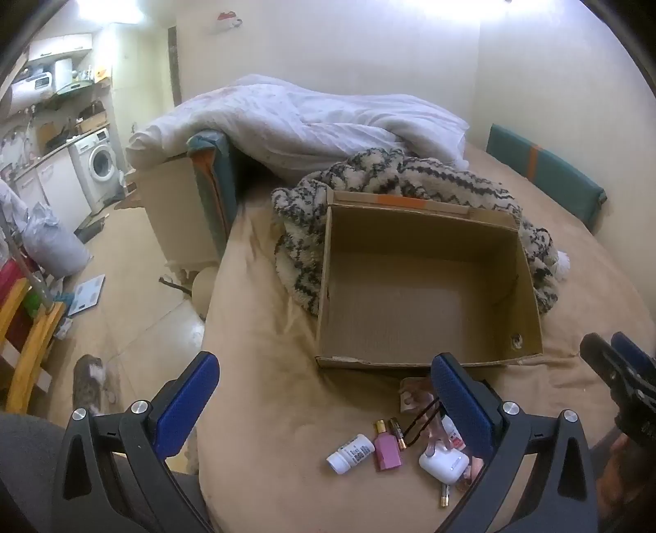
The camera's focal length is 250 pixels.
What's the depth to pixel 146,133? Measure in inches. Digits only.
20.4
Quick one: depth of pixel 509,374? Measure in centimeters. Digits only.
28.6
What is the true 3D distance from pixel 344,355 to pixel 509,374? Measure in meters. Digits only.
0.257
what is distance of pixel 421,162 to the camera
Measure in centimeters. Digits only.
52.8
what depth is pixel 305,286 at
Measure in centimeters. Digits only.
37.3
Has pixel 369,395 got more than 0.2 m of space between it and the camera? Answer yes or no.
yes
